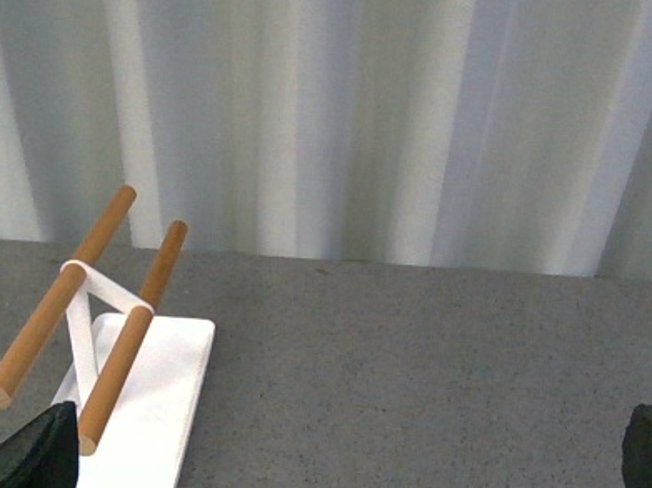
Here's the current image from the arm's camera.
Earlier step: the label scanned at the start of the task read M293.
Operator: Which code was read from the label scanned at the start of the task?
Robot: The label read M293.
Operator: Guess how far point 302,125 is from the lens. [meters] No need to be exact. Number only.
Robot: 0.64
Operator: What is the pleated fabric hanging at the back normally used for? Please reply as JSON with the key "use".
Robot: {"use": "covering a window or screening off a space"}
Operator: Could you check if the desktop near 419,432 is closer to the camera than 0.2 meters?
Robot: Nope
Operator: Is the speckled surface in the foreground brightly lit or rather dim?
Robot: It looks rather dim, with soft, muted light.
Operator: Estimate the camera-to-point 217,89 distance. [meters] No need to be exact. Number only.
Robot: 0.64
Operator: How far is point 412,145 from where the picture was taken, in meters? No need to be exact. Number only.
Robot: 0.66
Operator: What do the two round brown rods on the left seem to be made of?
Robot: They seem to be made of wood.
